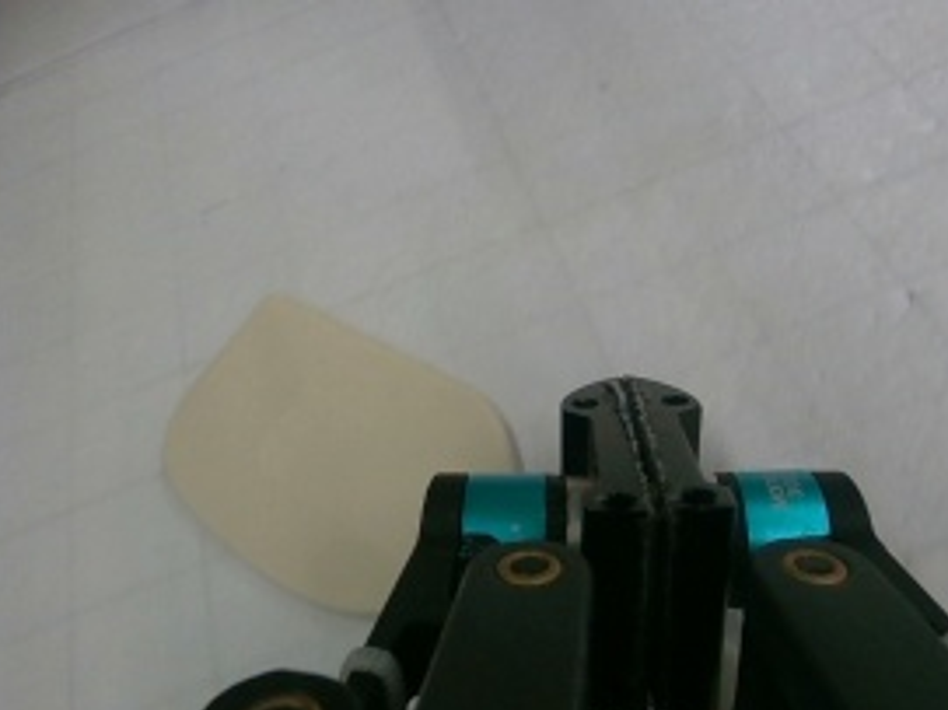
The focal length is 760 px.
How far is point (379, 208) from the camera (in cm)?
15.3
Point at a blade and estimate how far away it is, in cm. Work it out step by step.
Position in the image: (330, 456)
Edge pixels: (245, 558), (413, 357)
Apparent span = sqrt((413 - 245)^2 + (558 - 357)^2) = 262 px
Physical span: about 4.3 cm
Distance from the camera = focal length * physical span / apparent span = 760 * 4.3 / 262 = 12.5 cm
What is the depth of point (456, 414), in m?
0.125
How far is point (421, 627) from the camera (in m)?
0.074
